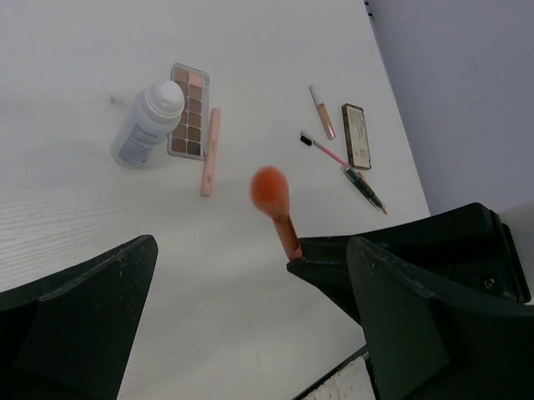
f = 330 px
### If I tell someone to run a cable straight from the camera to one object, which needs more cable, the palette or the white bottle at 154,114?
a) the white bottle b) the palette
b

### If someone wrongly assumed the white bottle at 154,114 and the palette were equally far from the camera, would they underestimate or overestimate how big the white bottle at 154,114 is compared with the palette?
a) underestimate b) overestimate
b

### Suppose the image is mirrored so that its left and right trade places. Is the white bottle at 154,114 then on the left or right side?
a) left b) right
b

